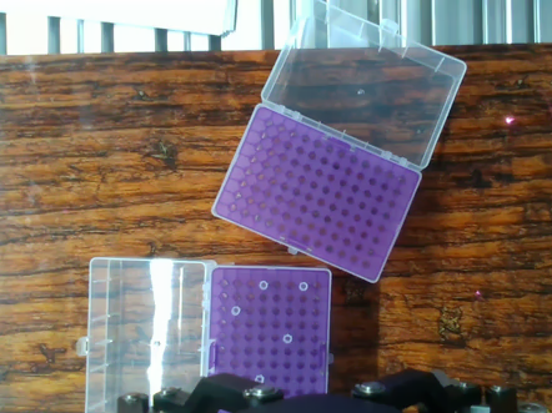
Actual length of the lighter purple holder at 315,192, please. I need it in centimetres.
12.1 cm
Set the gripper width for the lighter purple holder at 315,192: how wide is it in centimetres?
7.9 cm
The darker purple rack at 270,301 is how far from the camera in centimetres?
37.8 cm
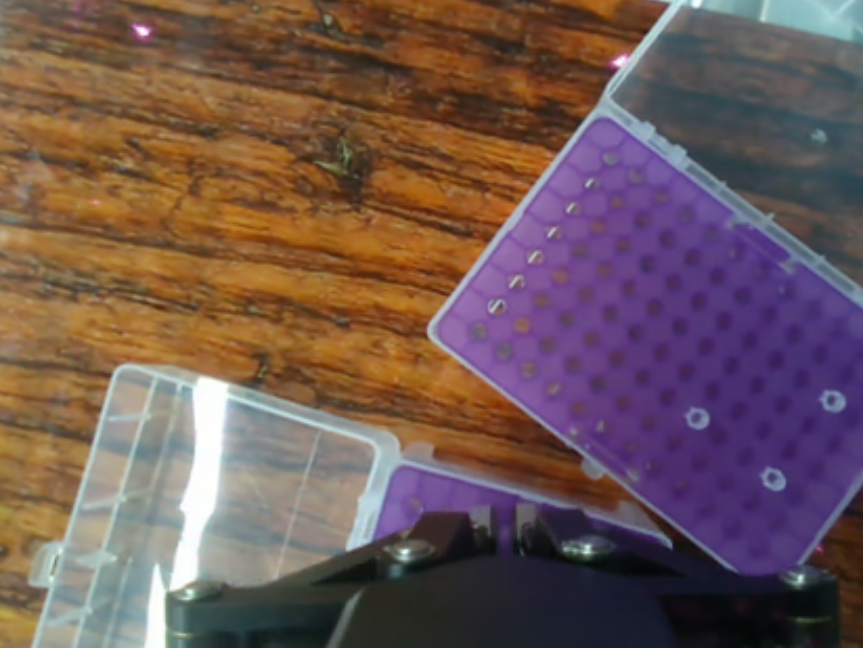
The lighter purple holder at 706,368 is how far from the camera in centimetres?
26.5 cm
